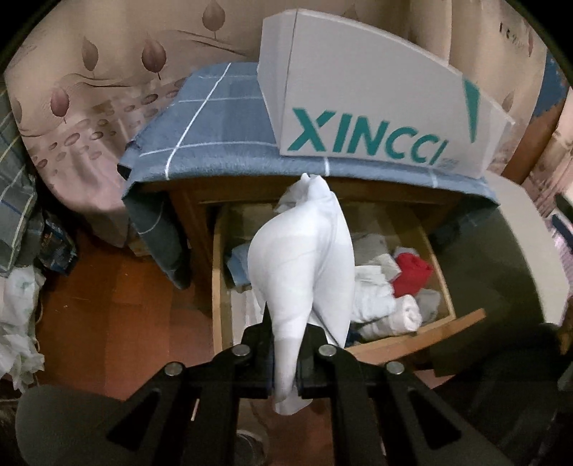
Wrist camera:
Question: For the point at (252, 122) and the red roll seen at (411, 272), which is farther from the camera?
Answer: The red roll seen at (411, 272), it's more distant.

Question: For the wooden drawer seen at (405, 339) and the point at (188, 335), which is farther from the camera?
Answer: The point at (188, 335), it's more distant.

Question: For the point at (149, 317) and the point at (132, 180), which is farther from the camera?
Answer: The point at (149, 317), it's more distant.

